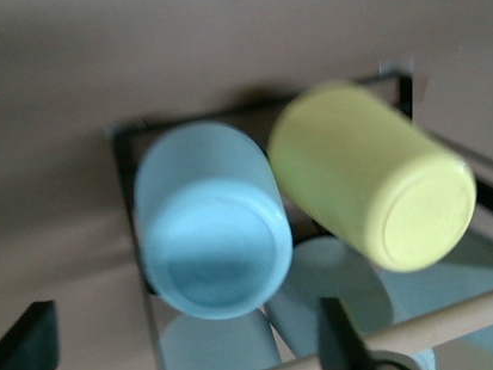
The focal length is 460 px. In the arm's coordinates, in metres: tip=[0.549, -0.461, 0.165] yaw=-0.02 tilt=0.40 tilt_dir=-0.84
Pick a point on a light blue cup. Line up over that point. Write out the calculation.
Light blue cup: pixel (213, 228)
Going straight down, the gripper lands at: (178, 274)
Offset right in the picture ≈ 0.015 m
Offset up in the picture ≈ 0.019 m
Picture right, in the arm's axes = (cos(yaw), sin(yaw)) = (cos(-0.02), sin(-0.02)) = (1.000, -0.020)
Picture up, in the arm's axes = (-sin(yaw), cos(yaw)) = (0.020, 1.000)
Move = offset right × picture right + offset up × picture up = 0.015 × (1.000, -0.020) + 0.019 × (0.020, 1.000) = (0.015, 0.019) m
Target = tip + move = (0.549, -0.461) + (0.015, 0.019) = (0.564, -0.442) m
Length of the move = √(0.015² + 0.019²) = 0.024 m
Already lined up (within 0.02 m)? 0.024 ≥ 0.02, so no
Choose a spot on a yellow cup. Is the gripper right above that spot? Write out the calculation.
Yellow cup: pixel (376, 179)
Going straight down, the gripper lands at: (178, 274)
Offset right in the picture ≈ 0.086 m
Offset up in the picture ≈ 0.029 m
Picture right, in the arm's axes = (cos(yaw), sin(yaw)) = (cos(-0.02), sin(-0.02)) = (1.000, -0.020)
Picture up, in the arm's axes = (-sin(yaw), cos(yaw)) = (0.020, 1.000)
Move = offset right × picture right + offset up × picture up = 0.086 × (1.000, -0.020) + 0.029 × (0.020, 1.000) = (0.087, 0.027) m
Target = tip + move = (0.549, -0.461) + (0.087, 0.027) = (0.636, -0.434) m
Length of the move = √(0.087² + 0.027²) = 0.091 m
Lined up (within 0.02 m)? 0.091 ≥ 0.02, so no
